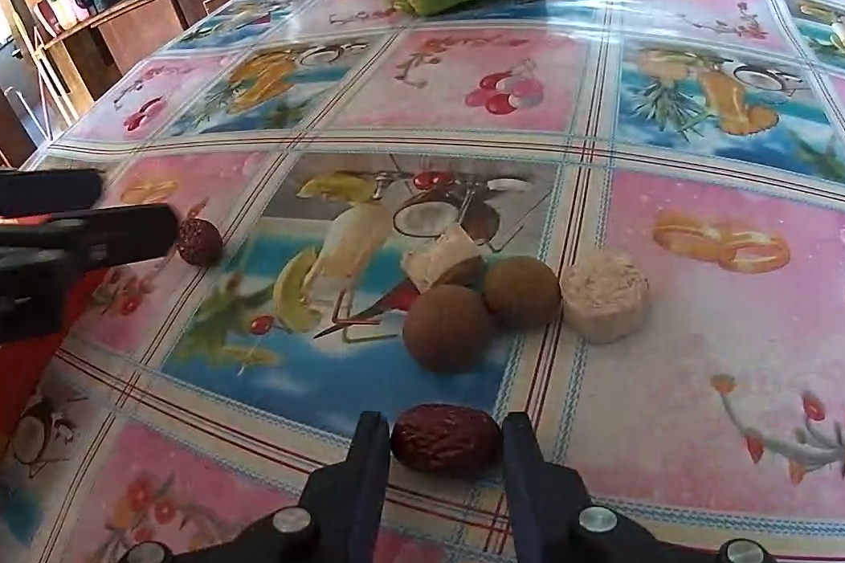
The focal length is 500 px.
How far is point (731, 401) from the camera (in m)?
0.121
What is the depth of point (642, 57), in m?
0.245
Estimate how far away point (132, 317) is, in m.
0.183
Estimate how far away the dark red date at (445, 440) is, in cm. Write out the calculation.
Real span ~ 1.8 cm
Endpoints: (441, 477), (450, 404)
Apparent span = sqrt((450 - 441)**2 + (477 - 404)**2) = 74 px
Depth = focal length * real span / apparent span = 500 * 1.8 / 74 = 12.2 cm
